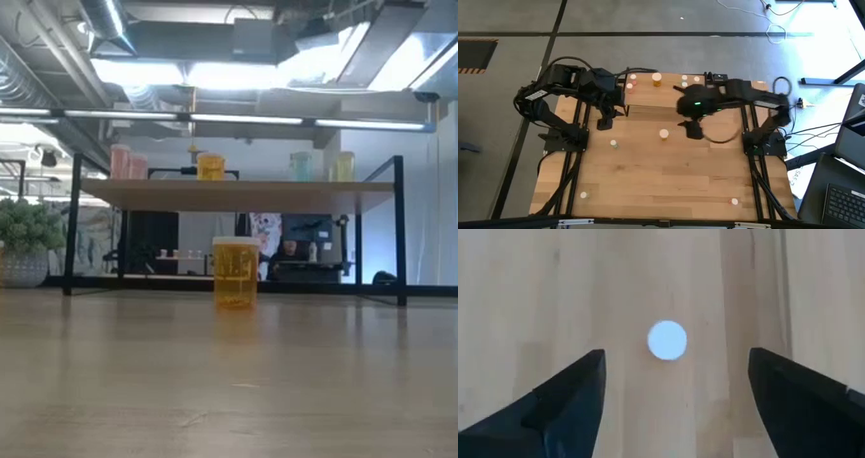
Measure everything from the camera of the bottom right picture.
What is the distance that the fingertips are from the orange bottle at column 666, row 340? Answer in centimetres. about 26.1 centimeters
